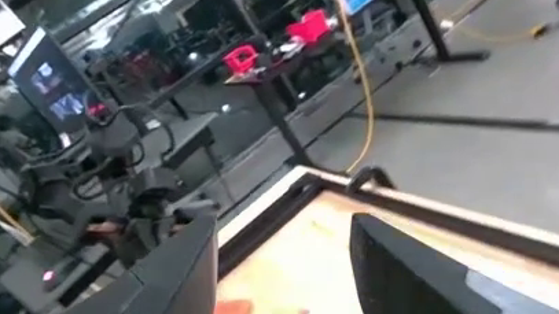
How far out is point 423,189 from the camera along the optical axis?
2.29m

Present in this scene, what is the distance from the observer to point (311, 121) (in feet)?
13.21

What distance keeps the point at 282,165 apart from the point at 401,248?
344.1 cm

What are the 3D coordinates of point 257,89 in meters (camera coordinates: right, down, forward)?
(-0.152, -0.450, 2.985)

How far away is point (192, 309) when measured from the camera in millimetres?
77

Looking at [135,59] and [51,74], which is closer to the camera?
[51,74]

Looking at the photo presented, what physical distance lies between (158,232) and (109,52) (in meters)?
3.39

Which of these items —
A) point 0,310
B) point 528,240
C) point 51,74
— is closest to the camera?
point 528,240

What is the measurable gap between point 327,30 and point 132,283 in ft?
8.90

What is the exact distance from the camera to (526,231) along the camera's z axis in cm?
56.4

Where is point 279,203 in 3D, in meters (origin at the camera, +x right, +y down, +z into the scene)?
(-0.002, 0.100, 0.959)

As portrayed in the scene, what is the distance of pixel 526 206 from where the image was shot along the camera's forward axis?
1852mm

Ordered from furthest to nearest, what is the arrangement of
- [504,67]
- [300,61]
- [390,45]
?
[390,45] > [504,67] > [300,61]

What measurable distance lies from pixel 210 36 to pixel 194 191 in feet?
4.59

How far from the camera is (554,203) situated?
5.876 feet

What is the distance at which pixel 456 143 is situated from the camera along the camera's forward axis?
8.250ft

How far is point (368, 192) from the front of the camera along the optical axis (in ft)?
2.66

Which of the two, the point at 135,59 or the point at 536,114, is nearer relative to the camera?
the point at 536,114

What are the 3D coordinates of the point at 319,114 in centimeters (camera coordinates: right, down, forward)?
(34.7, -38.1, 403.4)

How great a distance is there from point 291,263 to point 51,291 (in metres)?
0.71

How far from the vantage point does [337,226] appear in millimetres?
797

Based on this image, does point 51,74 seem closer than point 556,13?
Yes

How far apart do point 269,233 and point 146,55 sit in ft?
10.60
